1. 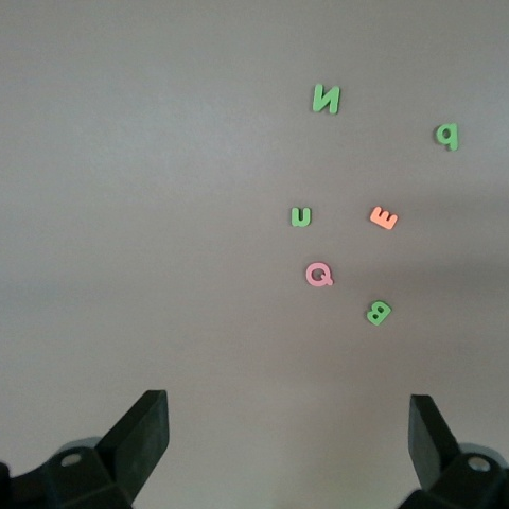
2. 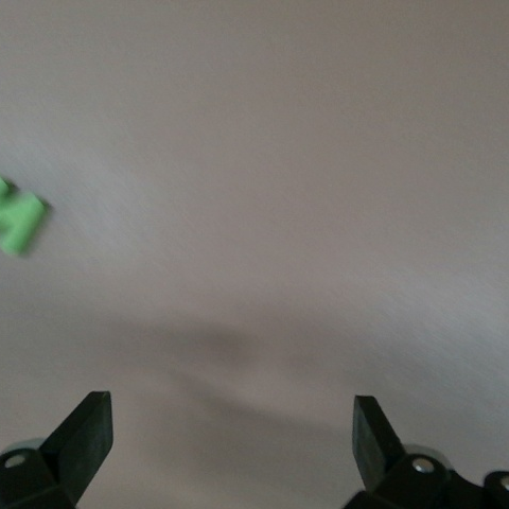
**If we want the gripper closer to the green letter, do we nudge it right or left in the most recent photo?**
left

